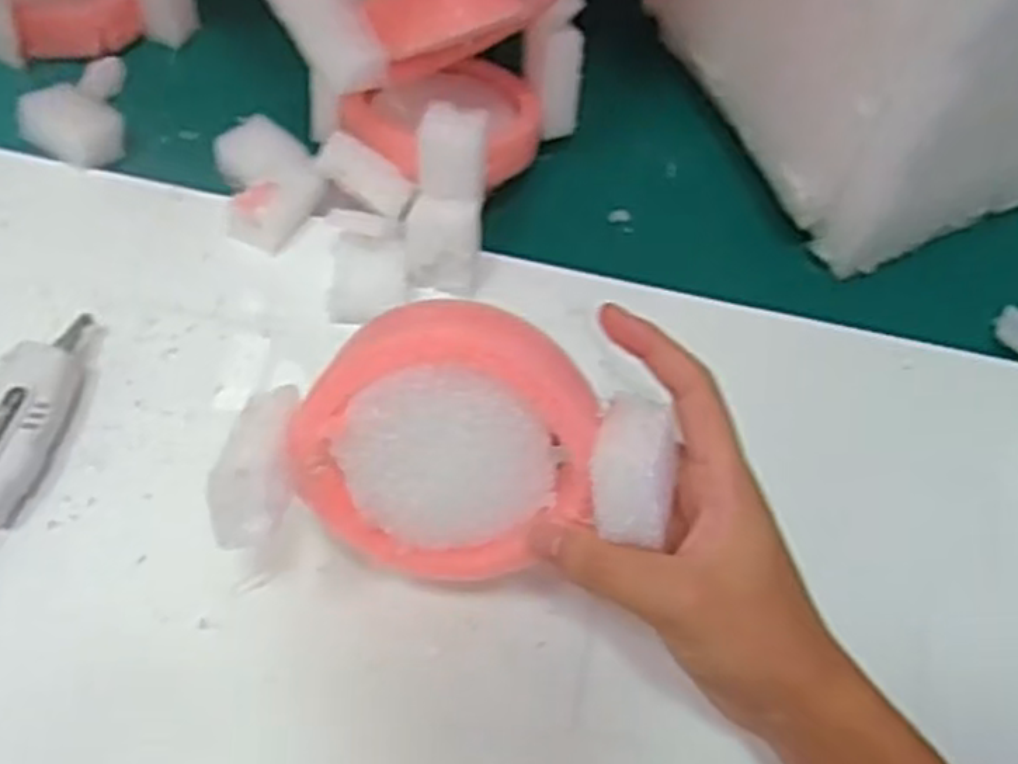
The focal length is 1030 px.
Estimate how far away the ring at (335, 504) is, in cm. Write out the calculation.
Edges: (285, 441), (596, 441)
Real span ~ 11.2 cm
Span in pixels = 596 - 285 = 311 px
Distance from the camera = focal length * real span / span in pixels = 1030 * 11.2 / 311 = 37.1 cm
